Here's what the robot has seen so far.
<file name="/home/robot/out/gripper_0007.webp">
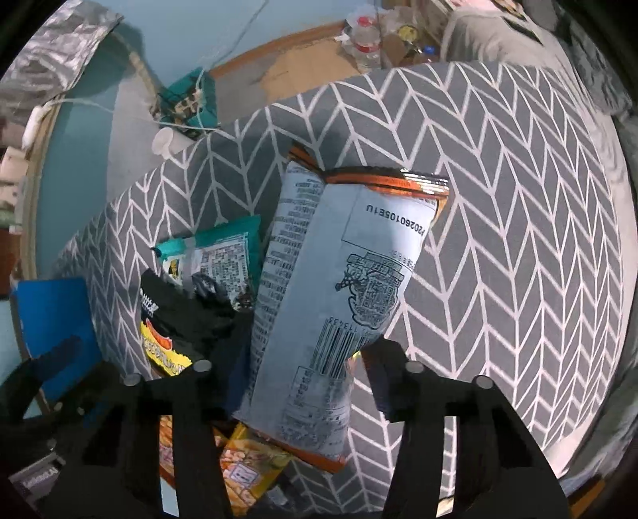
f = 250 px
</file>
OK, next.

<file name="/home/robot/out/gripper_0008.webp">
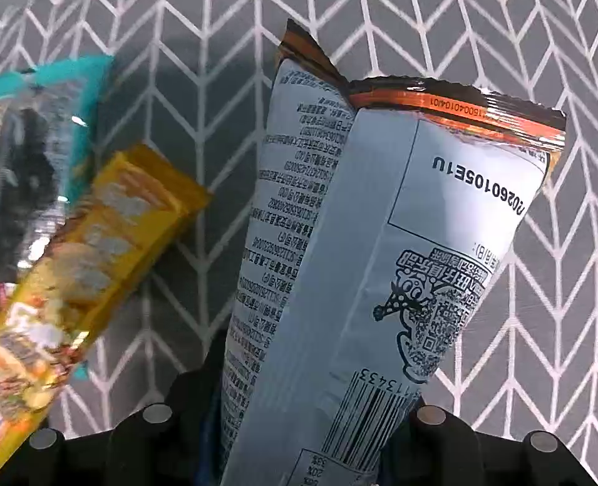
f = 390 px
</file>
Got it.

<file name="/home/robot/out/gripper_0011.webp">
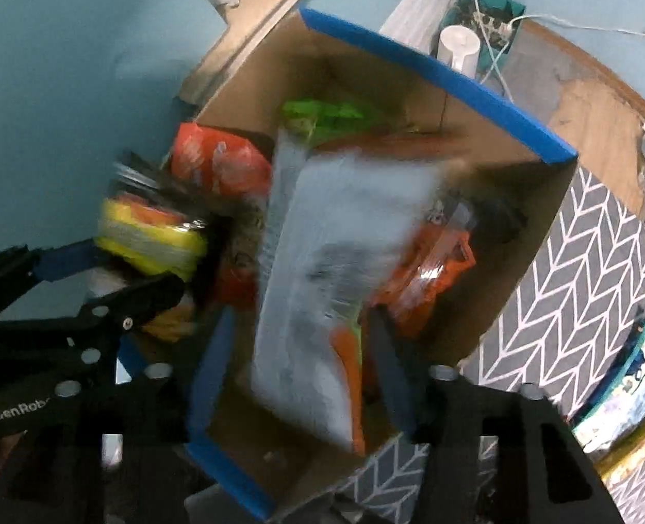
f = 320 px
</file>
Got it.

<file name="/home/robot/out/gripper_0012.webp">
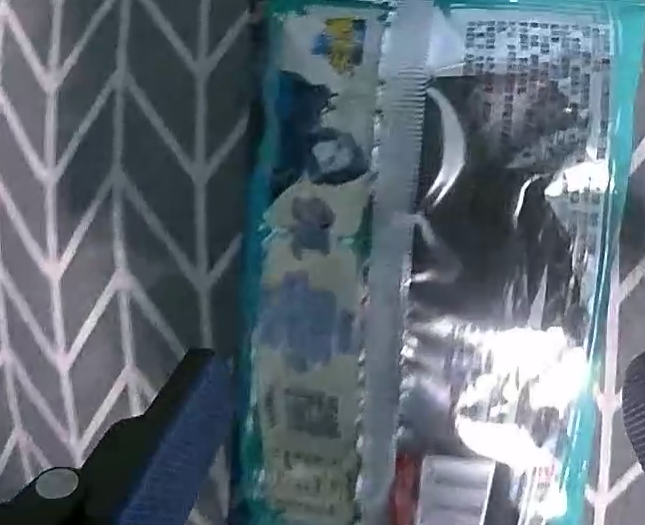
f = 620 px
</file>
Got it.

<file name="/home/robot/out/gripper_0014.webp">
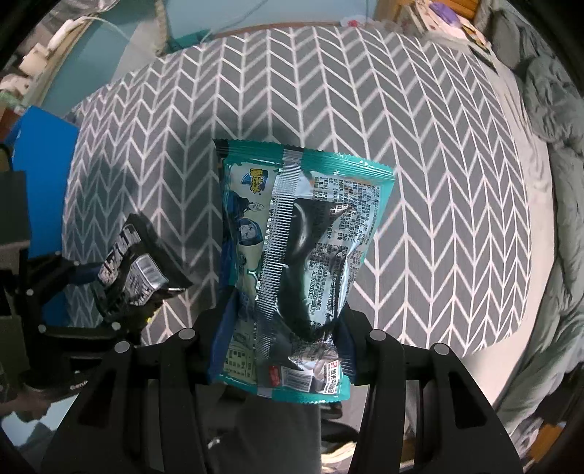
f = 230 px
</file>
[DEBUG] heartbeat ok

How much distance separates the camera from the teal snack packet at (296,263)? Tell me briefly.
0.106 metres.
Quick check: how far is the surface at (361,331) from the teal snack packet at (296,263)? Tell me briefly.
Looks like 0.044 metres.
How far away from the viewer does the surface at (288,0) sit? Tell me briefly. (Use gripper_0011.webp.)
I'd say 0.288 metres.
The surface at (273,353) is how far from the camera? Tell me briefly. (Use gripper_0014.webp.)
Looks like 0.109 metres.
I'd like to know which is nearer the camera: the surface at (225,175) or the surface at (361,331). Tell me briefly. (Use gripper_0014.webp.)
That's the surface at (361,331).
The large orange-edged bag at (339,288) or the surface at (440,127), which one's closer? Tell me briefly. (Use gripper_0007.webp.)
It looks like the large orange-edged bag at (339,288) is nearer.
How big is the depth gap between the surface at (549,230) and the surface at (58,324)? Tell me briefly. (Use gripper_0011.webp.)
The gap is 0.045 metres.
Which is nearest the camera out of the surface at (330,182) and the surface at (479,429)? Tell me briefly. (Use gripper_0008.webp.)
That's the surface at (330,182).
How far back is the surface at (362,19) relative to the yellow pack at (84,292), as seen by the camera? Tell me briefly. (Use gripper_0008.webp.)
That's about 0.038 metres.
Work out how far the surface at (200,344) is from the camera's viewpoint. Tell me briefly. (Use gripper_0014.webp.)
0.076 metres.
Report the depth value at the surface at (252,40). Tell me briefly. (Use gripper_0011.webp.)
Roughly 0.294 metres.
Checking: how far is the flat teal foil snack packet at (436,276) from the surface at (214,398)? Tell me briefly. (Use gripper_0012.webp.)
Best guess: 0.055 metres.
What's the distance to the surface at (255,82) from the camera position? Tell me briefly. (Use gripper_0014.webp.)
That's 0.188 metres.
